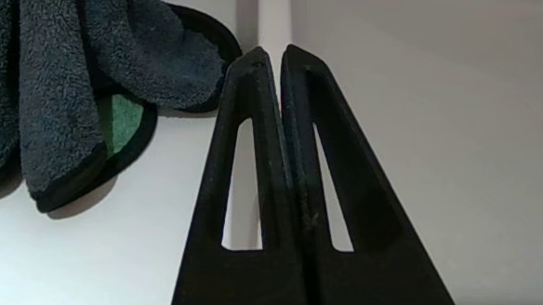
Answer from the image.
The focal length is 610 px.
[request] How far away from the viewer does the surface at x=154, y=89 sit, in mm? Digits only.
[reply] 280
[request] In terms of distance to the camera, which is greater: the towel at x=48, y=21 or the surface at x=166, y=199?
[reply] surface at x=166, y=199
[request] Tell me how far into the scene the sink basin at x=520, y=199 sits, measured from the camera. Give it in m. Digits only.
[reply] 0.359
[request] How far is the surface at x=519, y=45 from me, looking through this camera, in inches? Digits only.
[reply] 16.8
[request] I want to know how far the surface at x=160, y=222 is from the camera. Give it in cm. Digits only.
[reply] 27.2
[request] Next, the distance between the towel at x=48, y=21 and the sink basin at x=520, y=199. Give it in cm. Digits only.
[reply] 27.5
